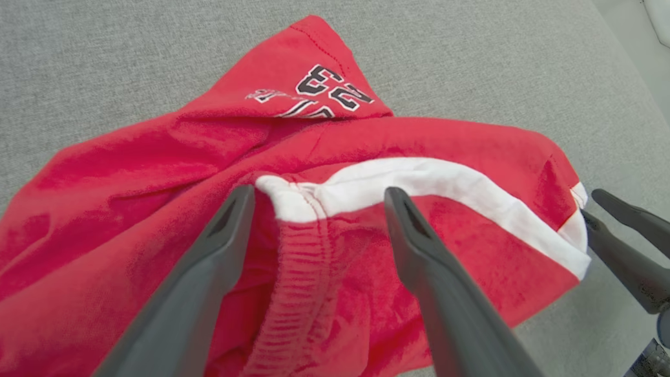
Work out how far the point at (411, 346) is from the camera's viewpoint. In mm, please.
Estimated at 161 mm.
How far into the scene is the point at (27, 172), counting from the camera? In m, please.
Somewhere near 0.13 m.
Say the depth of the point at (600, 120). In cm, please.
31 cm.
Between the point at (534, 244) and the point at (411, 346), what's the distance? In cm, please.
The distance is about 9 cm.
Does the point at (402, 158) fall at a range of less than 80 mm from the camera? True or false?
false
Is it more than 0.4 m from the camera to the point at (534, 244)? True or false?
false
